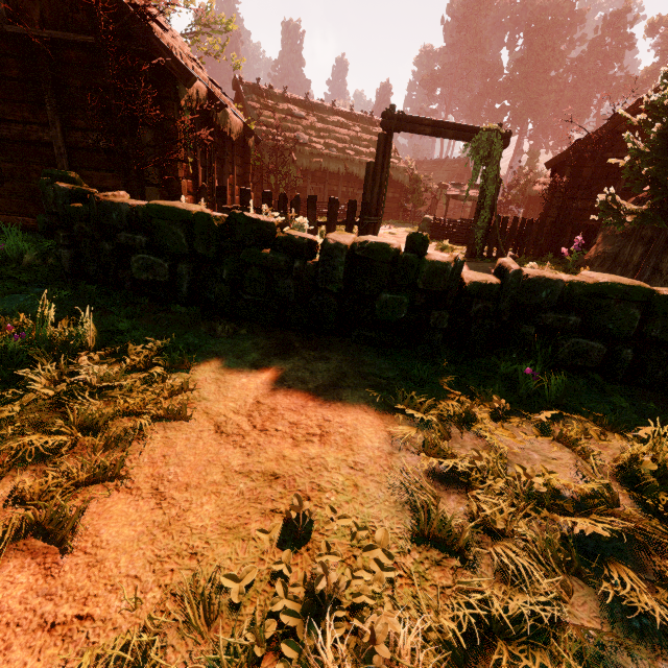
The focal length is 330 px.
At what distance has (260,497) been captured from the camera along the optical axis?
171 cm

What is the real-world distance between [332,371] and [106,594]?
1.94 meters

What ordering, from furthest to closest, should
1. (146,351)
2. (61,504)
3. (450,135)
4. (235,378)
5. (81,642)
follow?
(450,135) > (146,351) > (235,378) > (61,504) > (81,642)

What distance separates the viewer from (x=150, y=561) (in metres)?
1.41

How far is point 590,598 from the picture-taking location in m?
1.35

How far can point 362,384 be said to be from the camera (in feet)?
8.94

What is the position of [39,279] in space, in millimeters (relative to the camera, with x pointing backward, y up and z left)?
(-4234, 695, 3738)

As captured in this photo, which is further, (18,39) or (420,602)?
(18,39)

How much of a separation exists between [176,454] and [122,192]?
3548 millimetres

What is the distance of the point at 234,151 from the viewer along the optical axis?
12.2 m

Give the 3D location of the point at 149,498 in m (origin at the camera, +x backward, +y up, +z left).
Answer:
(-1.67, -0.82, 0.92)

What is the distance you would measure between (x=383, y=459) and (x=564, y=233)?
13.5m

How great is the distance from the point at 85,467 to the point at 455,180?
50.4 metres

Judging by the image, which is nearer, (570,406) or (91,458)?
(91,458)

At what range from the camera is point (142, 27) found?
615 cm

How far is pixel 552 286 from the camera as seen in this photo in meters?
3.05

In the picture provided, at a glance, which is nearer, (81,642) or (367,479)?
(81,642)

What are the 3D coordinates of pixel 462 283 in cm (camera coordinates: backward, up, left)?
(-320, 48, -123)

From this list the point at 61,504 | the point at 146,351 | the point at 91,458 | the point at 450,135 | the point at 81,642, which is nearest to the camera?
the point at 81,642

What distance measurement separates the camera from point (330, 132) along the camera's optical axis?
2395 centimetres

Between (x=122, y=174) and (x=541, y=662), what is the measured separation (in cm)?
811

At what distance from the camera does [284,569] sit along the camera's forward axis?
138 centimetres

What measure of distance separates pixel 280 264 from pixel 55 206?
2.96 m
